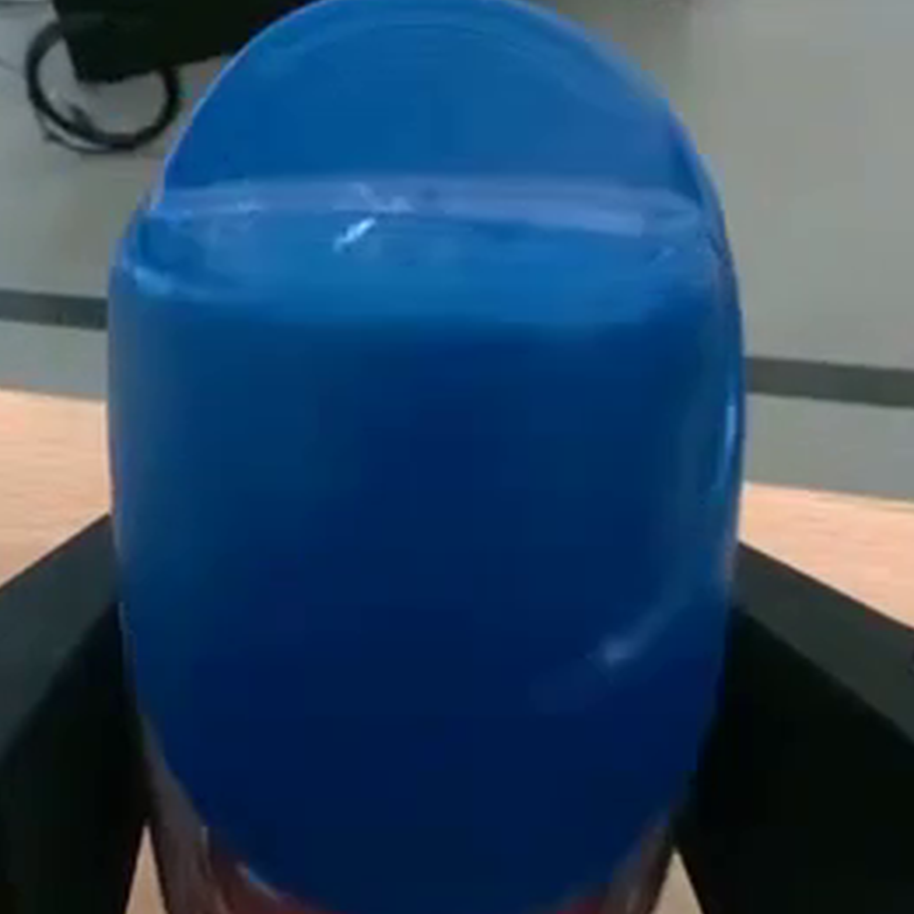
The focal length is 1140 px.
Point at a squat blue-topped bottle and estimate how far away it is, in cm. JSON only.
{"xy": [432, 439], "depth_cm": 6.6}
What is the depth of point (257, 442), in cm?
6.8
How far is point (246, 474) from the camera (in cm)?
6.8
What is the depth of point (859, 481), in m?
1.398
